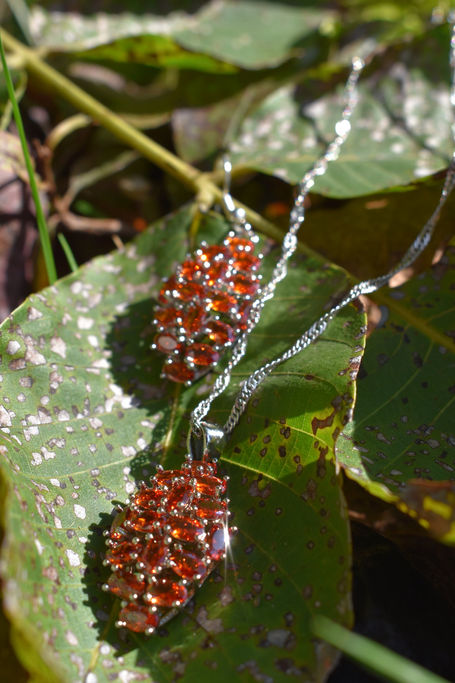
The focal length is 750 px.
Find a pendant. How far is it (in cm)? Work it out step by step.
Location: (170, 537)
Edges: (127, 627), (219, 428)
Apparent span = sqrt((219 - 127)**2 + (627 - 428)**2) = 219 px
Actual span ~ 2.8 cm
Distance = focal length * actual span / apparent span = 750 * 2.8 / 219 = 9.6 cm
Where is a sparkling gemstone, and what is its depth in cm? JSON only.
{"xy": [138, 618], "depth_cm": 9.0}
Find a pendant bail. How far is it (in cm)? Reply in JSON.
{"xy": [206, 442], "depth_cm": 10.5}
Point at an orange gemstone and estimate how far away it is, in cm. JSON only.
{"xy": [165, 593], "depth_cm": 9.3}
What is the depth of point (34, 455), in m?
0.099
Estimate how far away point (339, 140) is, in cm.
14.2
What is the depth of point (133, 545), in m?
0.094
